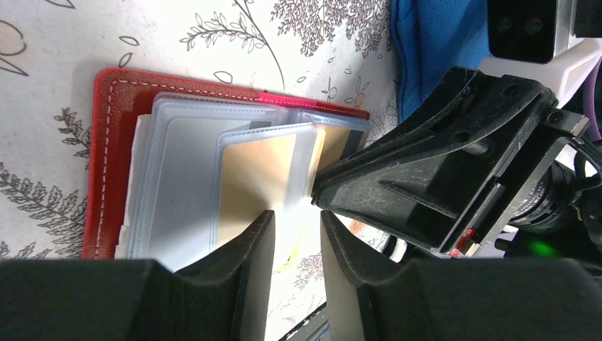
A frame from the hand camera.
- farther of the surface at (x=115, y=197) and the surface at (x=248, y=197): The surface at (x=248, y=197)
- camera range to the surface at (x=95, y=286): 3 cm
- depth to the surface at (x=576, y=248): 22 cm
- the surface at (x=559, y=40) depth (from camera): 16 cm
- the surface at (x=503, y=130) ↔ the surface at (x=559, y=40) distance: 6 cm
- camera-to-surface at (x=503, y=130) distance: 15 cm
- the surface at (x=244, y=85) depth (from camera): 12 cm
